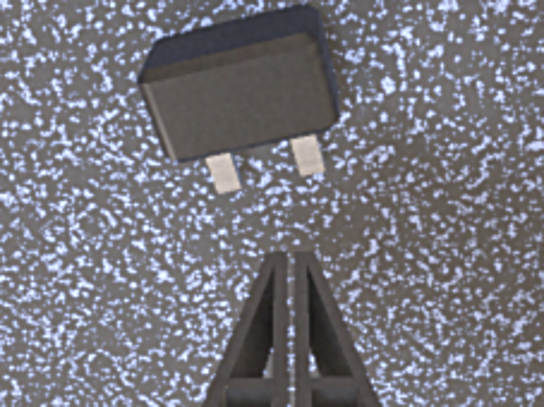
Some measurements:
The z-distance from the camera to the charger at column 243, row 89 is 0.192 m.
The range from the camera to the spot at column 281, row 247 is 0.245 m.
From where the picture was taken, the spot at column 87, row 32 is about 0.213 m away.
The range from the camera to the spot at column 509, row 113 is 0.219 m.
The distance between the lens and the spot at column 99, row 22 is 0.211 m.
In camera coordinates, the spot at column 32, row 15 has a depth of 0.211 m.
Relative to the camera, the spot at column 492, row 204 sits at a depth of 0.234 m.
